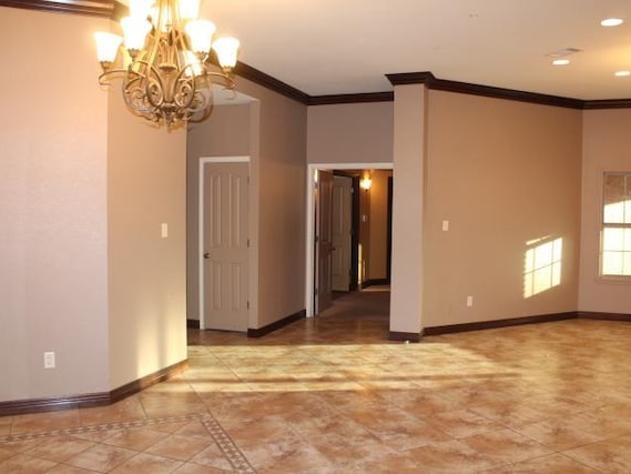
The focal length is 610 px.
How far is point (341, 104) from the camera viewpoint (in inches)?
289

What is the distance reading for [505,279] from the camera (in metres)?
7.14

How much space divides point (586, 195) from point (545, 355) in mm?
2807

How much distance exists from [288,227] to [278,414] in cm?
334

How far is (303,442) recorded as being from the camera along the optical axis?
3.63 meters

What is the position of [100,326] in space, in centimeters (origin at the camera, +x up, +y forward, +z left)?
(-62, 414, 148)

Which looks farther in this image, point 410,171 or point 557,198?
point 557,198

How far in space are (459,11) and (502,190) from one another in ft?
10.5

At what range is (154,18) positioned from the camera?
313cm

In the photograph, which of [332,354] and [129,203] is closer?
[129,203]

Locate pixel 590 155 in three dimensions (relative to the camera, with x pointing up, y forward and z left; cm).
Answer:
(102, 767, -347)

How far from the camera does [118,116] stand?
165 inches

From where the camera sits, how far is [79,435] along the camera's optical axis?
3.65 meters

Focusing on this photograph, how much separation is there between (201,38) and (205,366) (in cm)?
312

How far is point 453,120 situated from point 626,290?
3.23m

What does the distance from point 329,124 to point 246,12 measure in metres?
3.17

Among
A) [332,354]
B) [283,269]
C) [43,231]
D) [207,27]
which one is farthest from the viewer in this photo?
[283,269]

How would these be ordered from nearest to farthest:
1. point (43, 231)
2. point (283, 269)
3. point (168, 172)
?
point (43, 231), point (168, 172), point (283, 269)

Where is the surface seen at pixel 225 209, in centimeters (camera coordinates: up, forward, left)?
(31, 674, 100)

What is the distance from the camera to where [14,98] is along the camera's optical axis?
3856mm

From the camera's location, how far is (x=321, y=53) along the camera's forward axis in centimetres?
543

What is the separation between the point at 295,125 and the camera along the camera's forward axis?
7.17 m

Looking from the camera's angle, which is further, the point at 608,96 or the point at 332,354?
the point at 608,96
